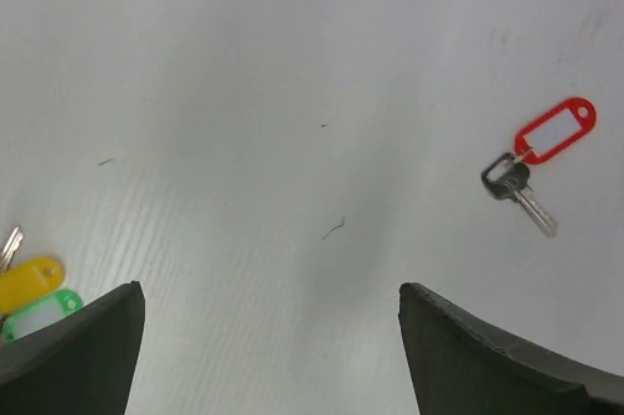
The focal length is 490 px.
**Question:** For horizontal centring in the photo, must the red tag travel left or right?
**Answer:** left

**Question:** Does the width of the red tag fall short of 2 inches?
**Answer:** yes

